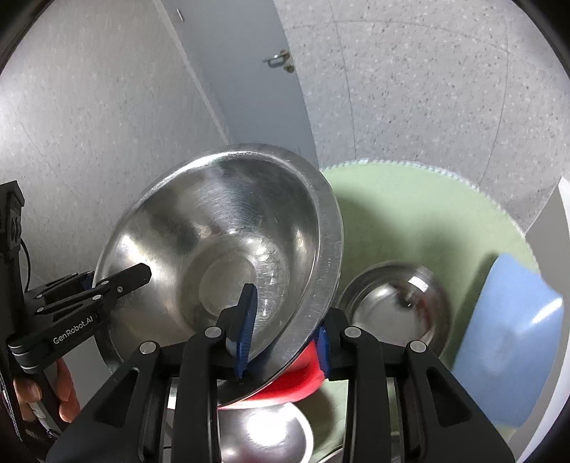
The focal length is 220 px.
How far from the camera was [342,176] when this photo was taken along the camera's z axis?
0.38 m

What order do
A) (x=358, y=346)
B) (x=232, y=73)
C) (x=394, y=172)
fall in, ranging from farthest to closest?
(x=232, y=73) > (x=394, y=172) > (x=358, y=346)

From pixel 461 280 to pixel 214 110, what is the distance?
2177 millimetres

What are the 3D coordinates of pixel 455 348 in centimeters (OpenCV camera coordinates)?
(18.7, 12.2, 15.9)

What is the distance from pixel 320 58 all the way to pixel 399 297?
967 mm

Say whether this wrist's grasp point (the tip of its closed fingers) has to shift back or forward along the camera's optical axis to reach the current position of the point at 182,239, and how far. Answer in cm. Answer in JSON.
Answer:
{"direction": "forward", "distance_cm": 8.8}

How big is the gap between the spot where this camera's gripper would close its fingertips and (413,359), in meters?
0.08

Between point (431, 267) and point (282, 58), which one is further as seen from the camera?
point (282, 58)

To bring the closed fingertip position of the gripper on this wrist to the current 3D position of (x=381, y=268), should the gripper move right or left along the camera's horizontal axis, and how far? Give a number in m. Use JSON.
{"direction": "right", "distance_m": 0.097}

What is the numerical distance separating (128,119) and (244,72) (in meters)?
0.98

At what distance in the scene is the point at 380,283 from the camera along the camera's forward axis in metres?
0.20

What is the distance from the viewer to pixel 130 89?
1146 mm

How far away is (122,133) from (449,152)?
2068mm

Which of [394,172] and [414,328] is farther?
[394,172]

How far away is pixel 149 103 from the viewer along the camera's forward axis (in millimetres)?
1340

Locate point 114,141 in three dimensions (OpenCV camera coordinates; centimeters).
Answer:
(-129.3, -72.6, 123.6)

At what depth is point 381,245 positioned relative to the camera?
285 millimetres

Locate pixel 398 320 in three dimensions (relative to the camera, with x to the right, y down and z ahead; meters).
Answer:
(0.111, 0.080, 0.179)

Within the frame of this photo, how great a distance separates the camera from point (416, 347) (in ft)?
0.21

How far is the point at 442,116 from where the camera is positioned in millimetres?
567

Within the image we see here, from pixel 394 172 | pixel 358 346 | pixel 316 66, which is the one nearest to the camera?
pixel 358 346

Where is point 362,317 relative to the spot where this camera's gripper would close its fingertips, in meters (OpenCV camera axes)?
(0.076, 0.043, 0.064)

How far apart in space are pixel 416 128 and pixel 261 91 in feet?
3.76

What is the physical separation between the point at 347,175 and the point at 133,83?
185.9cm

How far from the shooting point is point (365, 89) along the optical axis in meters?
0.71

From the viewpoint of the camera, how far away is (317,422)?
6.78 inches

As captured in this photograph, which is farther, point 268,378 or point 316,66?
point 316,66
